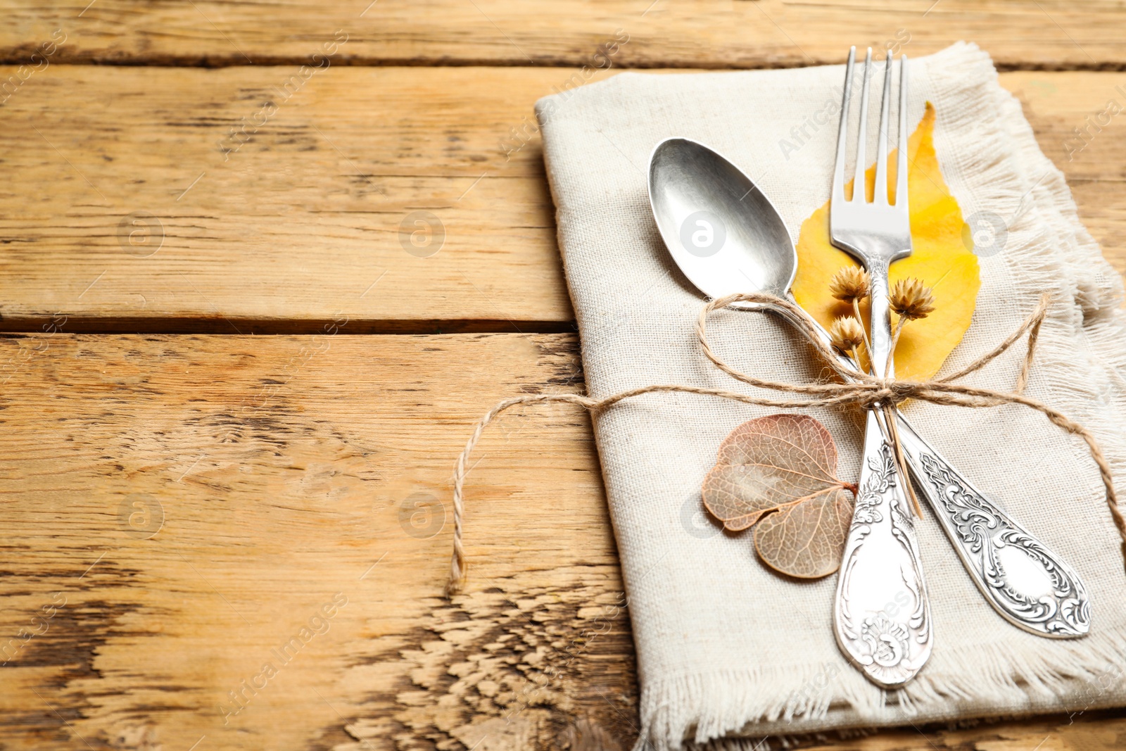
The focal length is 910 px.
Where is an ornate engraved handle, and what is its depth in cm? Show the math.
Position in the image: (883, 576)
Endpoints: (872, 411), (887, 686)
Size in pixels = sqrt((887 - 872)**2 + (686 - 411)**2) = 275 px
Actual size ~ 7.7 cm
Distance = focal length * actual size / size in pixels = 910 * 7.7 / 275 = 25.5 cm
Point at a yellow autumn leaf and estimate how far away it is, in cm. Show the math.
Position in the image: (921, 264)
Endpoints: (903, 379), (928, 101)
Size in pixels = sqrt((928 - 903)**2 + (379 - 101)**2) = 279 px
Actual size ~ 9.4 cm
Distance = focal length * actual size / size in pixels = 910 * 9.4 / 279 = 30.7 cm
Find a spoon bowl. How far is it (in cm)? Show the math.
Position in the image: (718, 222)
Endpoints: (656, 148), (780, 294)
Size in pixels = sqrt((780 - 656)**2 + (294 - 148)**2) = 192 px
Actual size ~ 6.6 cm
Distance = focal length * actual size / size in pixels = 910 * 6.6 / 192 = 31.3 cm
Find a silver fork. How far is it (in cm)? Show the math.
Position in the image: (883, 502)
Endpoints: (870, 47), (883, 683)
Size in pixels = sqrt((883 - 870)**2 + (683 - 47)**2) = 636 px
Actual size ~ 18.1 cm
Distance = focal length * actual size / size in pixels = 910 * 18.1 / 636 = 25.9 cm
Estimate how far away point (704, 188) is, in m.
0.32
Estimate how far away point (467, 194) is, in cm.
34.8
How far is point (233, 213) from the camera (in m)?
0.34
